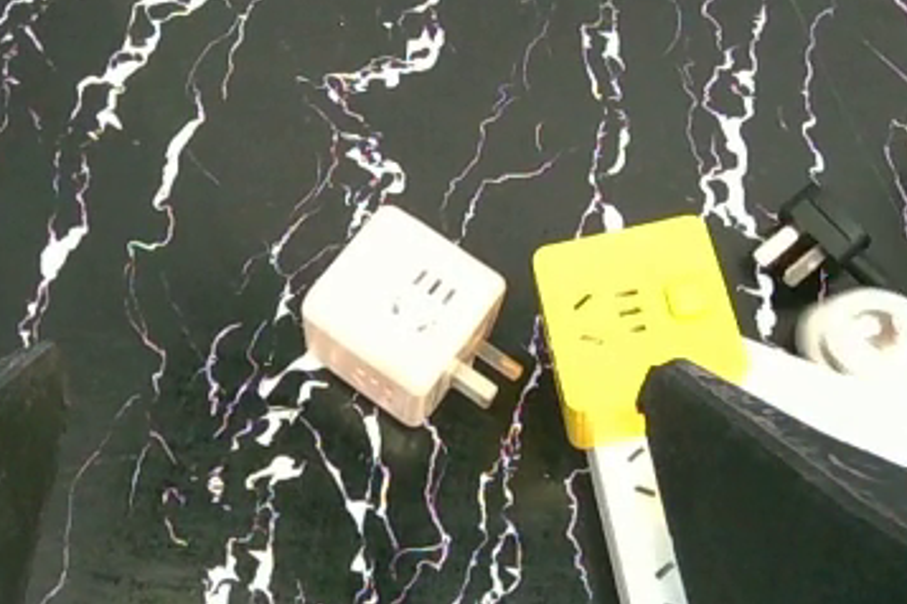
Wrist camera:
- how far till the fingertips are even with the yellow cube adapter
(Unit: inches) Number only.
= 4.5
- Tell me how much farther the gripper must advance to line up with the black plug. (Unit: inches) Number only.
= 7.3
- What side-to-side motion aligns the claw with the black plug in inches? Number only. Positive means right.
= +7.2
